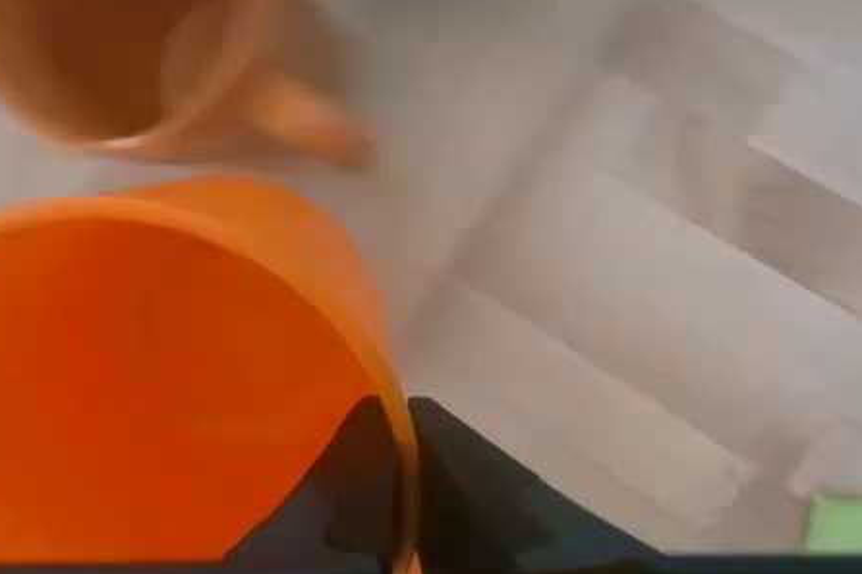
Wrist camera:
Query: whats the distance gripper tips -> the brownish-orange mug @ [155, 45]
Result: 0.205 m
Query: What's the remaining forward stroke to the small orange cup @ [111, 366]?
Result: 0.043 m
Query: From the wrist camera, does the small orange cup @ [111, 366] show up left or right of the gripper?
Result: left
